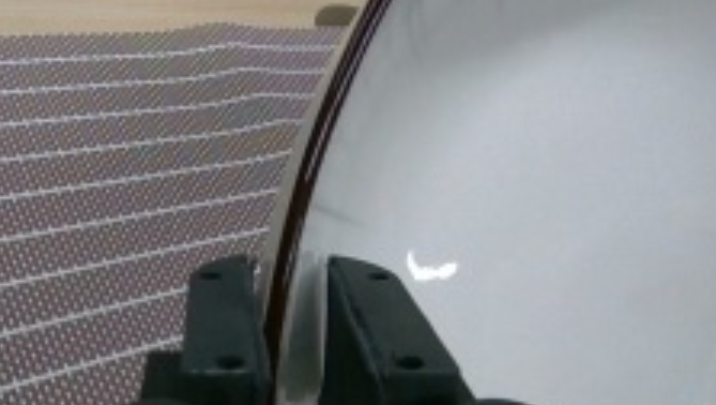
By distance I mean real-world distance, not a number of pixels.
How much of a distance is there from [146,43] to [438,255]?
146 mm

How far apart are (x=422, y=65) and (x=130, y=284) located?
0.097 metres

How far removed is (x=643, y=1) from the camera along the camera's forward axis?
14.4 centimetres

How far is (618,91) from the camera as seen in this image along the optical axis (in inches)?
6.06

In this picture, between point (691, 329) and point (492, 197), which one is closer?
point (492, 197)

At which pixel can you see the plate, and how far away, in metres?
(595,207), 0.164 metres

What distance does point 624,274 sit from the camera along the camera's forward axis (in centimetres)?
17.4

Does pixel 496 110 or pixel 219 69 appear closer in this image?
pixel 496 110

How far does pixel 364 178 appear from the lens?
0.371 ft

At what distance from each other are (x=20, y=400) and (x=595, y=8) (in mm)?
137

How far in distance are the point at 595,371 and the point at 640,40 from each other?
74 mm

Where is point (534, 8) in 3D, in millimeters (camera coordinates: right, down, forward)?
(29, -32, 128)

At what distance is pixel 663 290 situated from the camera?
0.585ft

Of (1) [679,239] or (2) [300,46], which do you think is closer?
(1) [679,239]

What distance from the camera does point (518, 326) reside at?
0.524 ft

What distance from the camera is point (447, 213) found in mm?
136

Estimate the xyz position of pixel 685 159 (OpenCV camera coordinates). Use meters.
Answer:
(0.072, -0.009, 0.172)

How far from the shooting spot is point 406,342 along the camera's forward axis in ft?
0.263
